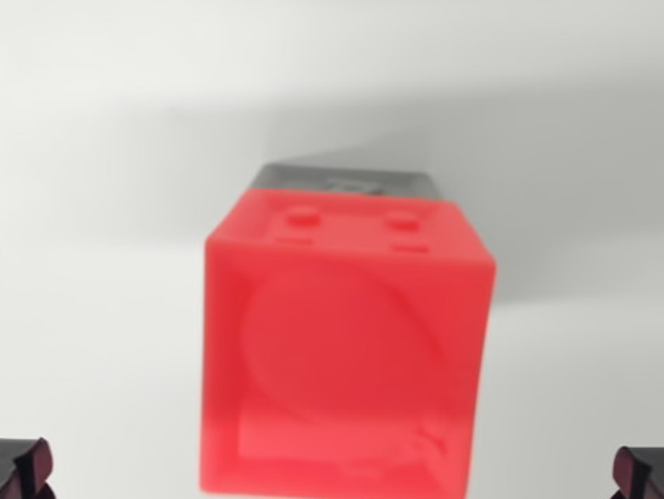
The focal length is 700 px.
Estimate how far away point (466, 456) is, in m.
0.143
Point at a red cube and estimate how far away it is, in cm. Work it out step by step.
Pixel: (350, 298)
Opposite edges: (206, 326), (480, 345)
Span in pixels = √((480 − 206)² + (345 − 326)²) = 275 px
Real span ≈ 5.3 cm
Distance = focal length × real span ÷ span in pixels = 700 × 5.3 ÷ 275 = 13.5 cm
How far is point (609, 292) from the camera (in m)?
0.245
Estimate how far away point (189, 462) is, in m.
0.269
